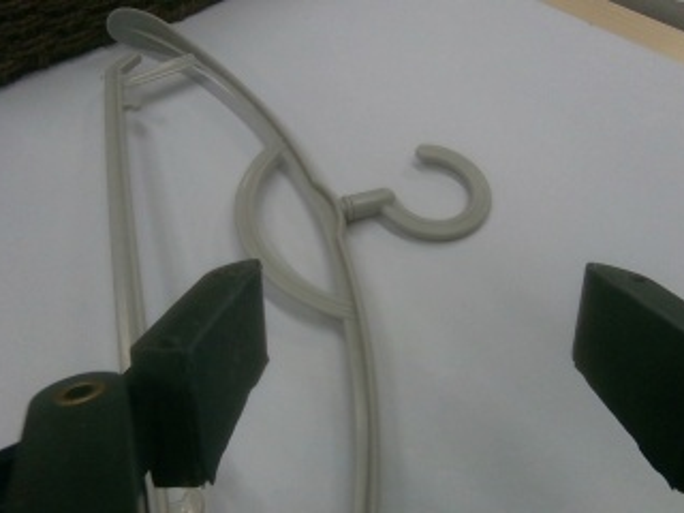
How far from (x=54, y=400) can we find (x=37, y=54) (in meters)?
0.34

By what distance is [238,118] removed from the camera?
288mm

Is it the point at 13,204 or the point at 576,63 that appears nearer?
the point at 13,204

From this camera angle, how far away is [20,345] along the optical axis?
0.678ft

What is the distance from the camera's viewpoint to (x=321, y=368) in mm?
194

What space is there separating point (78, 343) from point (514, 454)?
18.5cm

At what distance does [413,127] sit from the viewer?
0.922 feet

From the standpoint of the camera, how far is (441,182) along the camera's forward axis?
25.3 cm

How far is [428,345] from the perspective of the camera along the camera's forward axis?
7.77 inches

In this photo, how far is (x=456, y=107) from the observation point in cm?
29.1

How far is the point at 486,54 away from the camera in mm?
327

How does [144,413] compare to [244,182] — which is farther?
[244,182]

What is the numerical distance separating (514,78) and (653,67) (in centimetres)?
10.8

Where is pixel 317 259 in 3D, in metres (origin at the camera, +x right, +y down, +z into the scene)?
(-0.011, 0.002, 0.225)

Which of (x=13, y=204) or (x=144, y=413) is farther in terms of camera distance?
(x=13, y=204)

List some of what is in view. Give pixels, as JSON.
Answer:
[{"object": "pale grey plastic clothes hanger", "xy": [278, 214]}]

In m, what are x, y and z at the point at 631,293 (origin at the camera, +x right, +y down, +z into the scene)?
(0.053, 0.007, 0.080)

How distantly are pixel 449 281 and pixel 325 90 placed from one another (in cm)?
16.0
